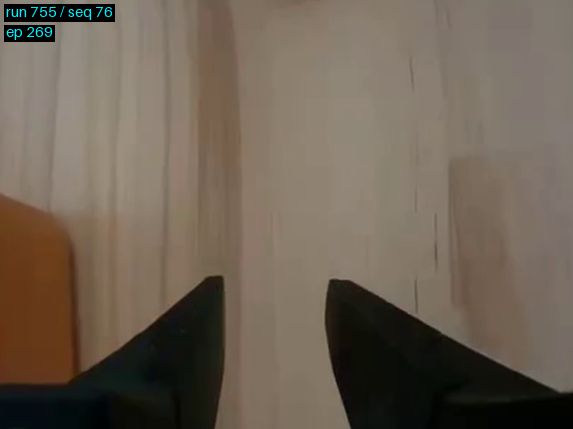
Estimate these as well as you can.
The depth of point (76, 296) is 28.8 cm.
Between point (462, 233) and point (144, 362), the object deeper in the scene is point (462, 233).
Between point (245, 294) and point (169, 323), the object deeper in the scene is point (245, 294).
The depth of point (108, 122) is 30.1 cm.
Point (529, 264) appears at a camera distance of 21.9 cm.
